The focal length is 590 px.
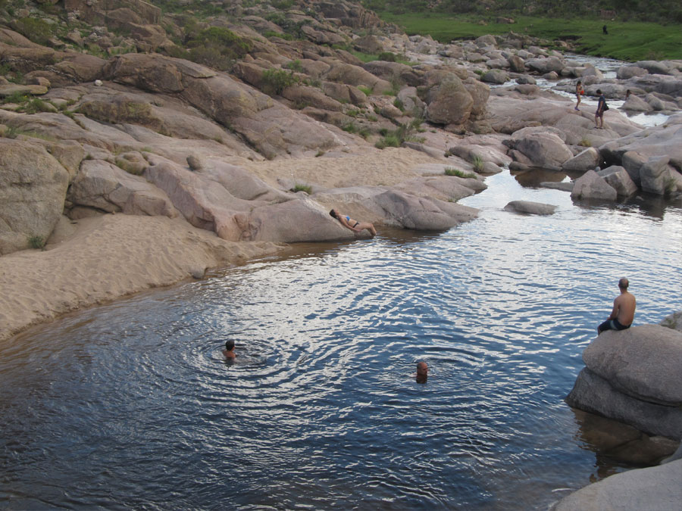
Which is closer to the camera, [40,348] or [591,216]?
[40,348]

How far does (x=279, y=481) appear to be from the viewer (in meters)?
8.52

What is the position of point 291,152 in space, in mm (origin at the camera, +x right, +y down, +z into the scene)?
(-2348, -4875, 27984)

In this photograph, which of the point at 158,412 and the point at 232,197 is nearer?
the point at 158,412

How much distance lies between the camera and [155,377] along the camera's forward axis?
11.2m

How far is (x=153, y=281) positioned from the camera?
15.9 metres

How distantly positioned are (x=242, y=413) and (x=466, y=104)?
3115 centimetres

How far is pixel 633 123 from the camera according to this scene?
132ft

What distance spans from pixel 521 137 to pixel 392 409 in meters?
29.2

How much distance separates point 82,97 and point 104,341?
1697 centimetres

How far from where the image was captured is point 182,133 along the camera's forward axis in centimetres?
2598

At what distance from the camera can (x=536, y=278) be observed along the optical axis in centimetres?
1666

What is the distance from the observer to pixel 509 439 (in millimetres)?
9594

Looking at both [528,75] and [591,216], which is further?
[528,75]

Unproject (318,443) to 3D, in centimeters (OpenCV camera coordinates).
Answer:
(-35, 298, 938)

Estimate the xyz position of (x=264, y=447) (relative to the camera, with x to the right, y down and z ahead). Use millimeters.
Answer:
(-1204, 3012, 9258)

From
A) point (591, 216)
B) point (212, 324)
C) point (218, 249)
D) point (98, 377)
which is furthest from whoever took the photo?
point (591, 216)

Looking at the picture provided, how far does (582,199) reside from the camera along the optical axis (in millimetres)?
26688

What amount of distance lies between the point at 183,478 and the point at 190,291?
756 centimetres

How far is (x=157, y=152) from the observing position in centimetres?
2264

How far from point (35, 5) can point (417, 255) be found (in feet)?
121

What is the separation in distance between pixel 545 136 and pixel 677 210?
418 inches

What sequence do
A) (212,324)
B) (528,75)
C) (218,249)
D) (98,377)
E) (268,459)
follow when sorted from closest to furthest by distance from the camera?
(268,459) < (98,377) < (212,324) < (218,249) < (528,75)
